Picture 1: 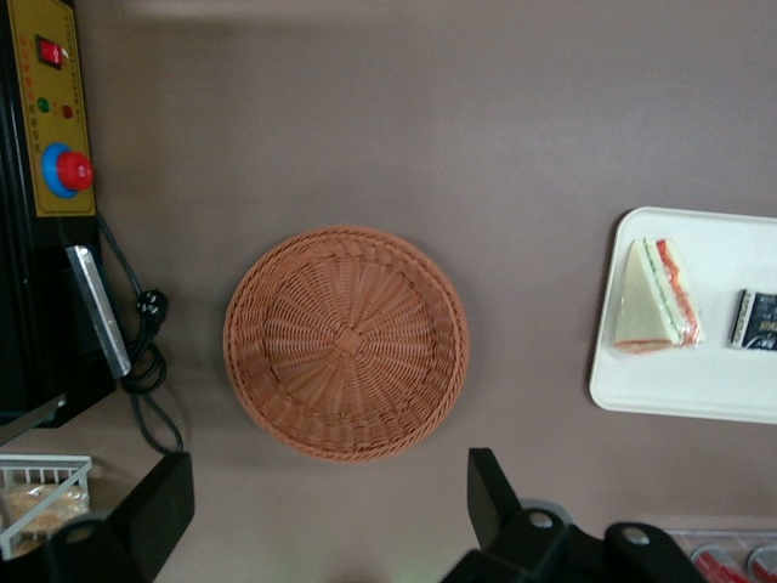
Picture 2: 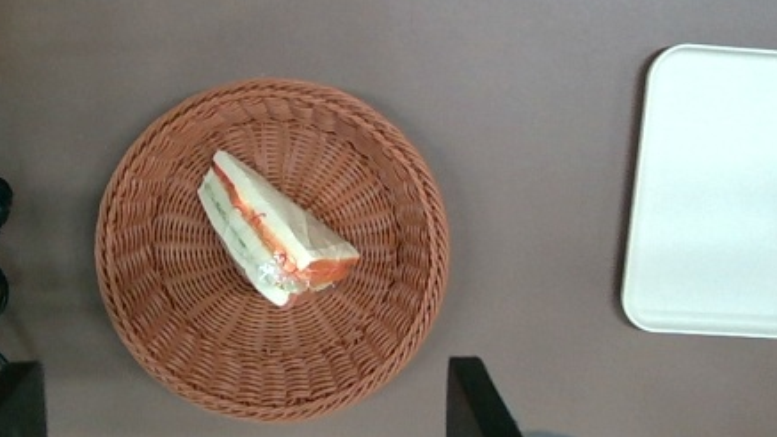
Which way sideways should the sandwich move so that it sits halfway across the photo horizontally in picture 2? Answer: Right.
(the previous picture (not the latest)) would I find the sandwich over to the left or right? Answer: Right.
